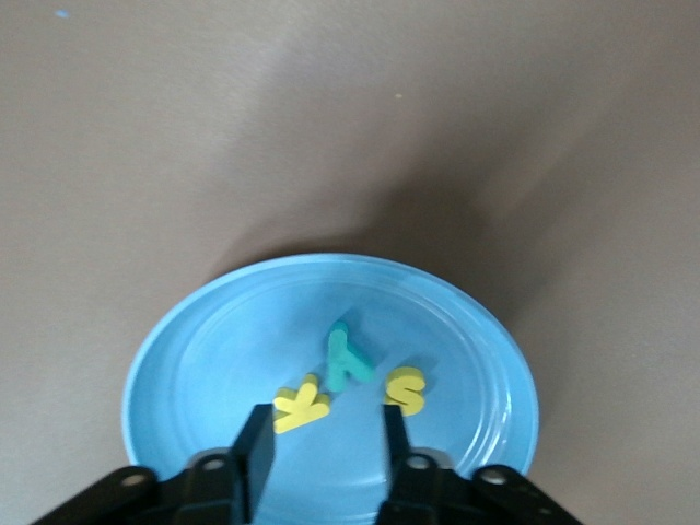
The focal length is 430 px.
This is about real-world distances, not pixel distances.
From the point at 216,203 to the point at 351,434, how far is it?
5.31 inches

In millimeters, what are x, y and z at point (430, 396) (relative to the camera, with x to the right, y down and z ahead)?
(38, 65, 211)

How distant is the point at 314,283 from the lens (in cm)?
18.5

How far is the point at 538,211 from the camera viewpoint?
7.36 inches

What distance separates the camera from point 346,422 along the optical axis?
0.22 metres

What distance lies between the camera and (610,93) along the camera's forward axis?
170mm

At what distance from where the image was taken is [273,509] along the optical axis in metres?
0.24

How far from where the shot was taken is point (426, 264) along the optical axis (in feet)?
0.64

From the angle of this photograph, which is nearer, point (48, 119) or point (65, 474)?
point (48, 119)

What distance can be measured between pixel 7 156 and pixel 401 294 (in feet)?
0.58

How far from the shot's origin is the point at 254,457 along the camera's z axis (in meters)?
0.13

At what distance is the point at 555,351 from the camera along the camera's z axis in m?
0.21

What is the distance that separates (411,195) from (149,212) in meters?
0.12

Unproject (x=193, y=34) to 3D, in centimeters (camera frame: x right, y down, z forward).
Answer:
(-6.1, -8.9, 16.1)

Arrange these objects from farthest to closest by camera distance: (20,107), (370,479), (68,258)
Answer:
(370,479) > (68,258) > (20,107)

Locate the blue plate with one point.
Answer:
[163,361]

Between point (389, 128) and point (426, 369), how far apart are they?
113 mm

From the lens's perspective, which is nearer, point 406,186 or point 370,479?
point 406,186
